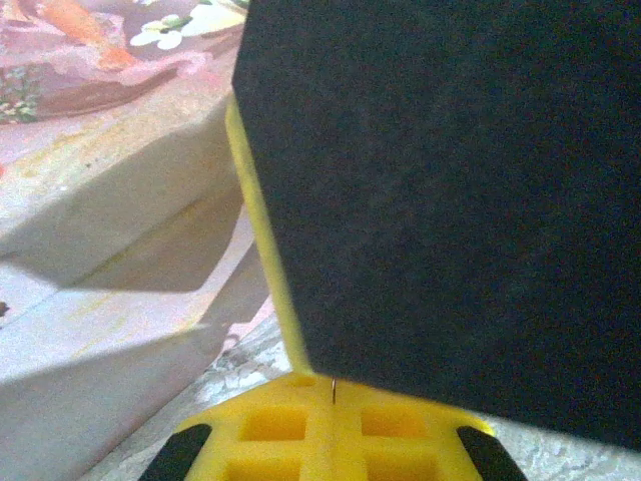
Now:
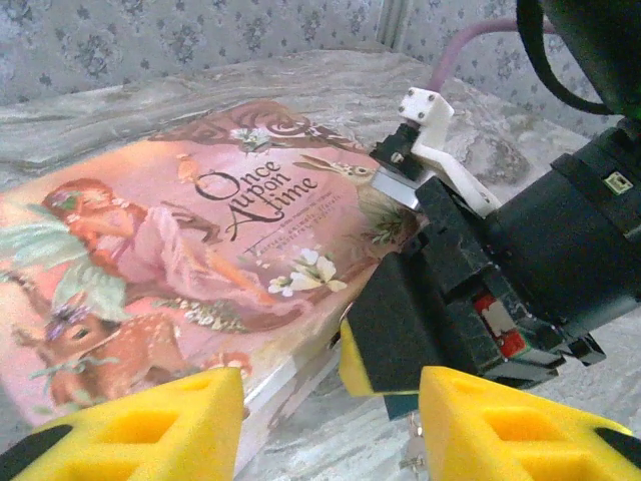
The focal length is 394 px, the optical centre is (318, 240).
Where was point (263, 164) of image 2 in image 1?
out of view
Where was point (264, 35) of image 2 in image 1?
out of view
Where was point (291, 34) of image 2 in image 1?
out of view
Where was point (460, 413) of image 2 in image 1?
on the gripper
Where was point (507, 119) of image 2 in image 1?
out of view
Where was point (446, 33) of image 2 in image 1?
out of view
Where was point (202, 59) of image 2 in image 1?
out of view
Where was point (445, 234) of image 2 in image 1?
moved
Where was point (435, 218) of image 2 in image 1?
out of view
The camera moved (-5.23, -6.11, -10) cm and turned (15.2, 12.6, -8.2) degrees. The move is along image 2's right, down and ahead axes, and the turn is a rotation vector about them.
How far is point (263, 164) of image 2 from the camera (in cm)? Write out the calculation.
Match in image 1: out of view, so can't triangulate
Estimated depth ≈ 25.3 cm
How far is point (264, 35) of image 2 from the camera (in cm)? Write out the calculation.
Match in image 1: out of view, so can't triangulate
Estimated depth ≈ 60.0 cm
